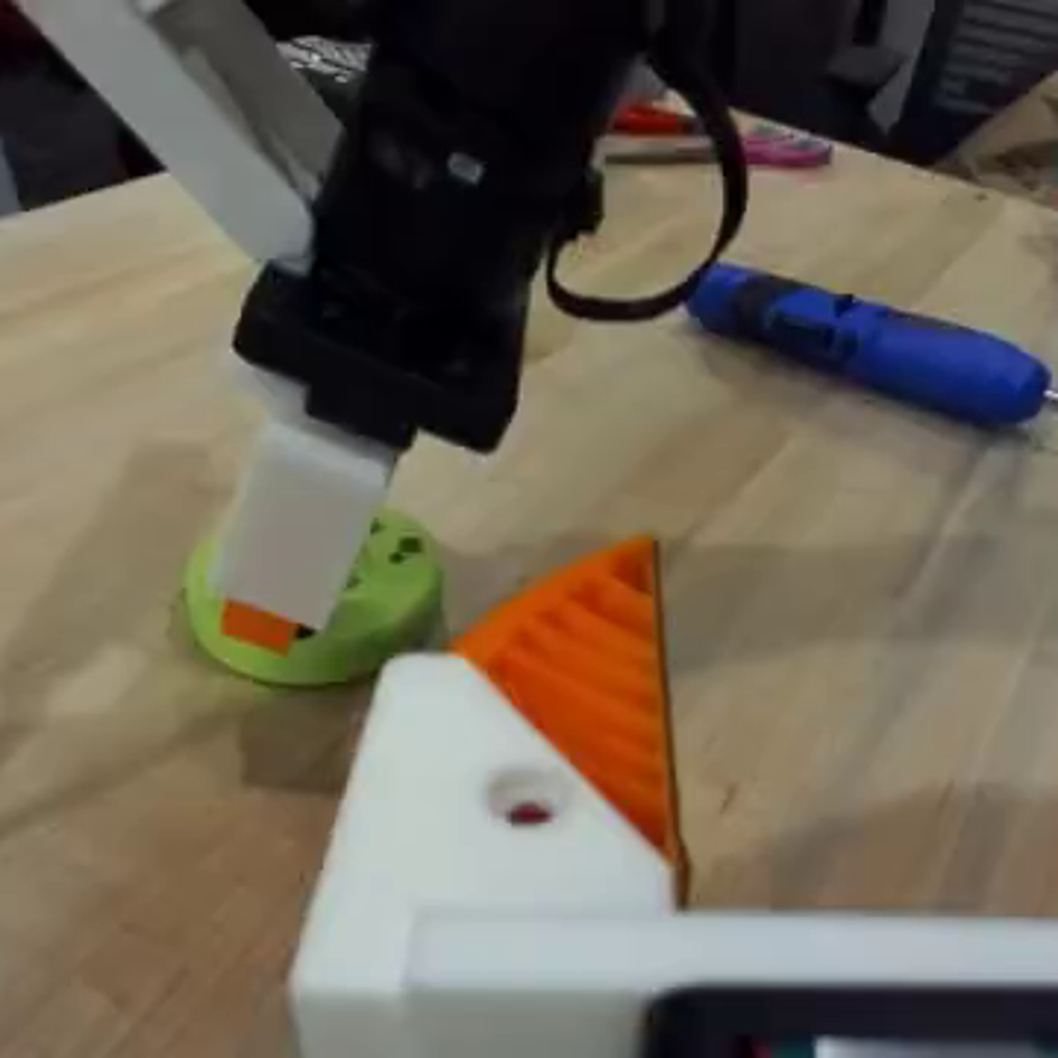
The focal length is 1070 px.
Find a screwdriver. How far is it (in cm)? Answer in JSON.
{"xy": [927, 362], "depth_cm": 56.4}
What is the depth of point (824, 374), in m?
0.601
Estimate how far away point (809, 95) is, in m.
1.823
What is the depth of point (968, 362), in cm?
55.9
